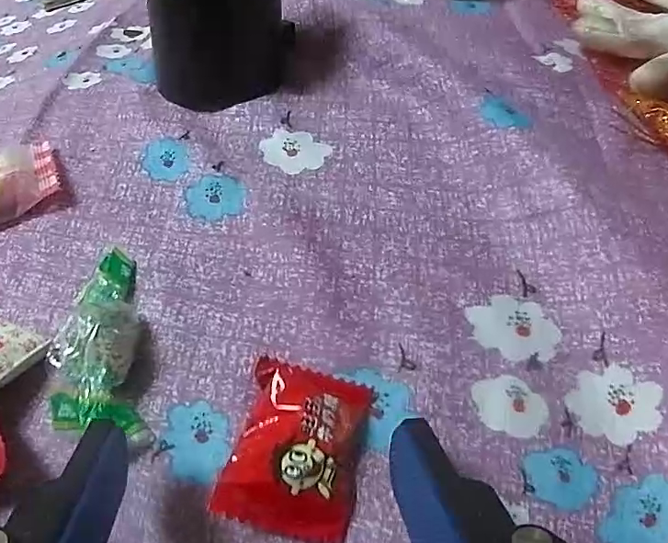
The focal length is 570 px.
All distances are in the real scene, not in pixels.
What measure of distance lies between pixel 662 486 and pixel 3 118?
0.993 ft

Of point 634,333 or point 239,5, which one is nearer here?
point 634,333

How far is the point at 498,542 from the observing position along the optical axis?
7.8 cm

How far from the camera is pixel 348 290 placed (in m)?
0.168

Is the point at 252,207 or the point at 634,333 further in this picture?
the point at 252,207

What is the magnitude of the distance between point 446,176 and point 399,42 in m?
0.076

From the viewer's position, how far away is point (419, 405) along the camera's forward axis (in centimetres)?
14.3

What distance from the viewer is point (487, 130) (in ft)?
0.624

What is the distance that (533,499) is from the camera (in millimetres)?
125

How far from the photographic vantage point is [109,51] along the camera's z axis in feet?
0.899

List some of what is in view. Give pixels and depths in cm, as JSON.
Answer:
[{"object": "black canister", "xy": [218, 29], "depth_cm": 20.5}, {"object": "desk", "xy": [401, 233], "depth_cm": 18.1}]

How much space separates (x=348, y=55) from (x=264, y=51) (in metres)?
0.042

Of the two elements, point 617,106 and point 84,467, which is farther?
point 617,106

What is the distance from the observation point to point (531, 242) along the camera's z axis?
0.568 feet

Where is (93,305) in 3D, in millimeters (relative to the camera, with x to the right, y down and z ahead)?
(-72, 10, 158)

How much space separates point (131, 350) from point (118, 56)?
0.193m

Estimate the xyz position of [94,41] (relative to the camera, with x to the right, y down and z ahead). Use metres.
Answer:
(-0.132, -0.131, 0.279)

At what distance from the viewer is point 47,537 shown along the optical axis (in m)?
0.072
